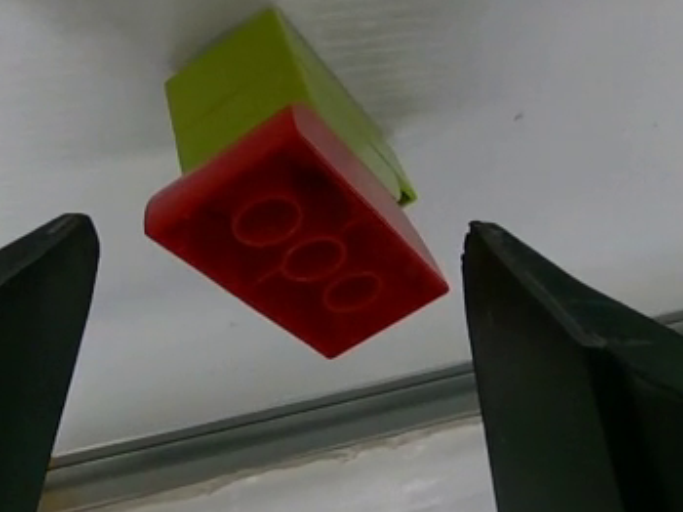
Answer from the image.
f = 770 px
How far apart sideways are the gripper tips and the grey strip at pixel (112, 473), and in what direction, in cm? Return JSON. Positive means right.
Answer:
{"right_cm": -7.0}
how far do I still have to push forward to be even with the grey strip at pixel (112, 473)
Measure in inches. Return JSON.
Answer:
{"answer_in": 0.4}
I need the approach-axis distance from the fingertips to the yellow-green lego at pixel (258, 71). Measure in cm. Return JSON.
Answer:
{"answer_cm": 3.2}
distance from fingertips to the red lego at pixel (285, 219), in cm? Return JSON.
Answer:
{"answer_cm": 1.3}
